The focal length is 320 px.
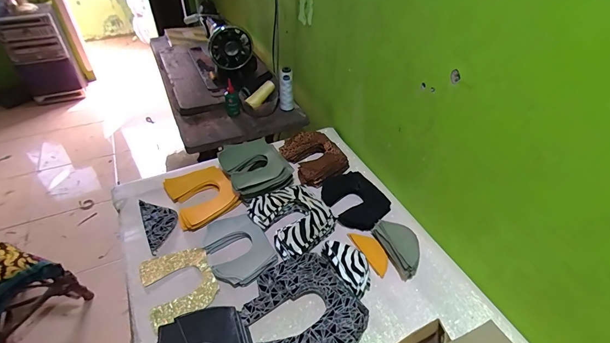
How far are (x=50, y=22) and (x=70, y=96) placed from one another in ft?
1.59

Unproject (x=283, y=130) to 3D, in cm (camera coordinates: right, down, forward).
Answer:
(-6.9, -12.8, 102.2)

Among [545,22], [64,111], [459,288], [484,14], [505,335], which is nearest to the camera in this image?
[545,22]

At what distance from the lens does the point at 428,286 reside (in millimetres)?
622

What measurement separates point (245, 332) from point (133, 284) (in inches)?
9.55

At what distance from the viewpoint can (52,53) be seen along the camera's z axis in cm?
215.5

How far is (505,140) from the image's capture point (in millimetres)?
502

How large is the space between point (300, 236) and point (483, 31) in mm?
466

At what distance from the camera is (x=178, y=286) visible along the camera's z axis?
0.62m

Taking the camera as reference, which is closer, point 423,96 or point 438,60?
point 438,60

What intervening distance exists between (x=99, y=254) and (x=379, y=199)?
132.5cm

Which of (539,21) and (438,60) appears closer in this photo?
(539,21)

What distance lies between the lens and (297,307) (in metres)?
0.59

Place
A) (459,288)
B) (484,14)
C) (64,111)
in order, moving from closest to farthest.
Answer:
1. (484,14)
2. (459,288)
3. (64,111)

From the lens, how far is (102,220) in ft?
5.20

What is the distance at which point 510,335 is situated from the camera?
0.56 metres

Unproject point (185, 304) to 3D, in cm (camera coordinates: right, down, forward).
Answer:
(-21.8, 24.2, 59.2)

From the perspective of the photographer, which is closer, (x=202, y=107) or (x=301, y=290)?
(x=301, y=290)

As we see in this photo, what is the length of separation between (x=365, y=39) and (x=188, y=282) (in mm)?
643

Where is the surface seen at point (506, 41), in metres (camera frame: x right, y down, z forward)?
(0.277, -0.179, 0.442)

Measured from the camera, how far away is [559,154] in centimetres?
44.5

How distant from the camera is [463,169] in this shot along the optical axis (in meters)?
0.59

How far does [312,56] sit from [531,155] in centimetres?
70.9
